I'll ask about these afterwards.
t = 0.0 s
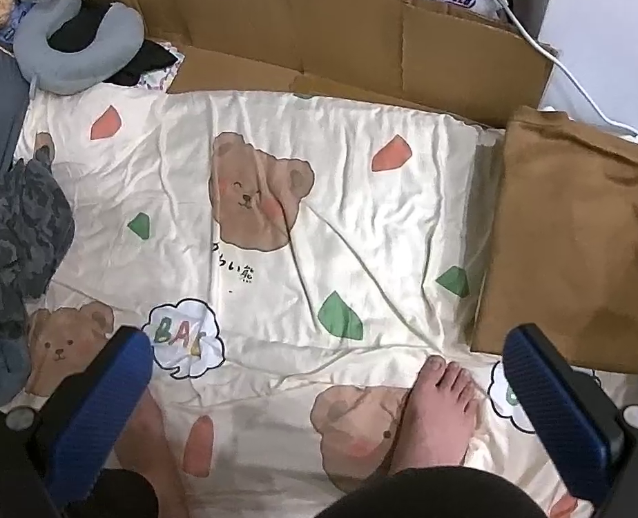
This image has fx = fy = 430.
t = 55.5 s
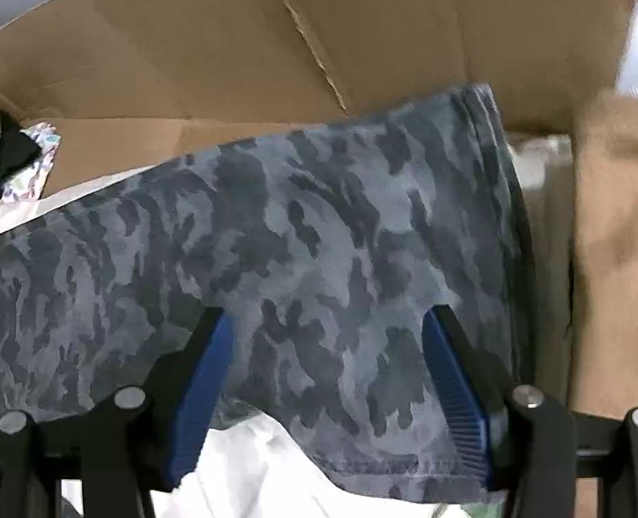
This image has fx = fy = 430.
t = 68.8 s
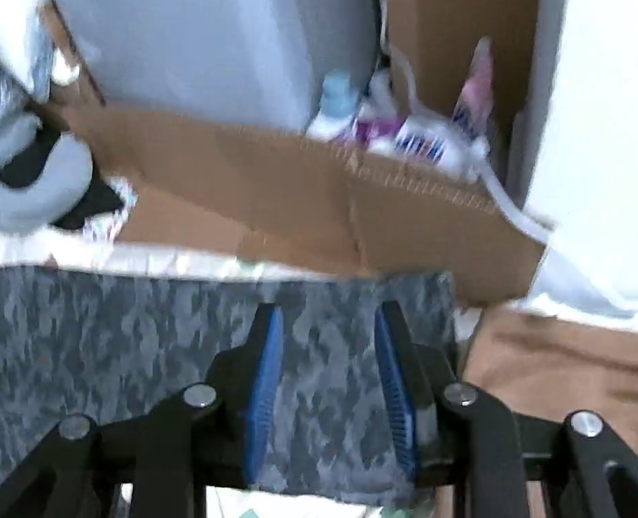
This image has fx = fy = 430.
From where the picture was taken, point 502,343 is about 40.4 centimeters away.
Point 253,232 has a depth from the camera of 71.9 centimeters.
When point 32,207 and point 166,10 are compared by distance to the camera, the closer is point 166,10.
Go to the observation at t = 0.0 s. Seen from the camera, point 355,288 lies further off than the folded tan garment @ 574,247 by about 13.3 centimeters.
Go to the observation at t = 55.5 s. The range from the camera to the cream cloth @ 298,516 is 28.9 centimeters.
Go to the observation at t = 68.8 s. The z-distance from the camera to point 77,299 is 66.1 centimeters.
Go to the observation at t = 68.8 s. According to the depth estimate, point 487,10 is 51.8 centimeters from the camera.
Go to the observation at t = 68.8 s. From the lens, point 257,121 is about 58.0 centimeters away.
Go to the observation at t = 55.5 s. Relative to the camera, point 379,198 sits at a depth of 32.7 centimeters.
